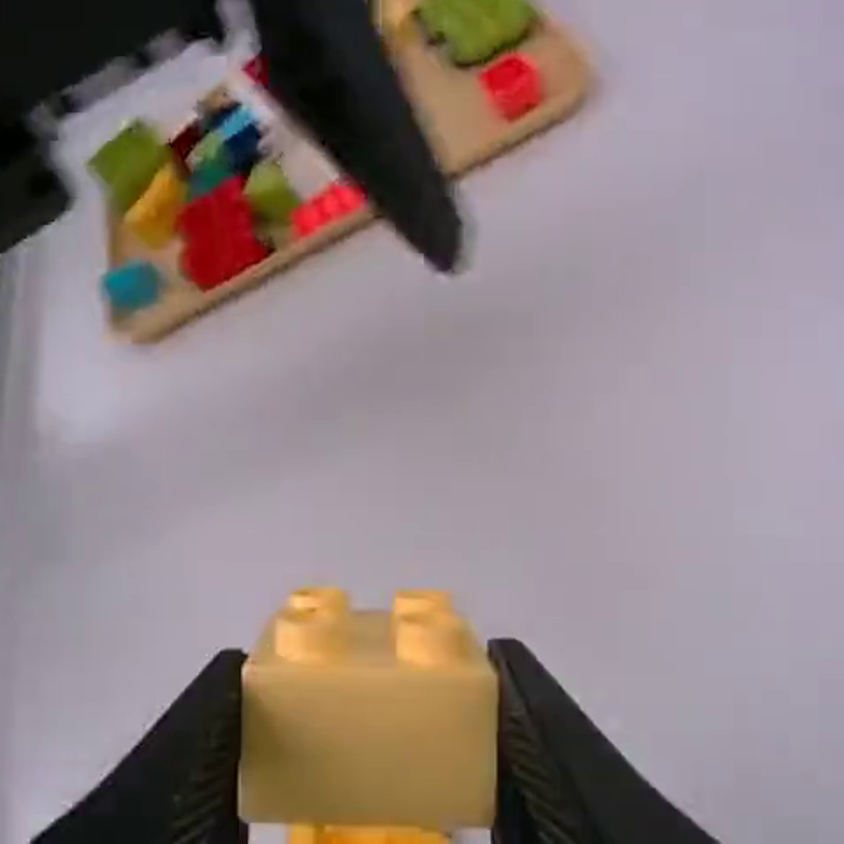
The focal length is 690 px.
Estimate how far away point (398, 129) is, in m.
0.10
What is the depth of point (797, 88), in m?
0.38
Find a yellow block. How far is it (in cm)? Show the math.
Pixel: (150, 218)
Edges: (140, 237), (181, 183)
Size in the image = √((181 - 140)² + (237 - 183)²) = 68 px
Physical size ≈ 5.4 cm
Depth = focal length × physical size / size in the image = 690 × 5.4 / 68 = 54.8 cm
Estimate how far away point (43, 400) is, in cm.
51.6
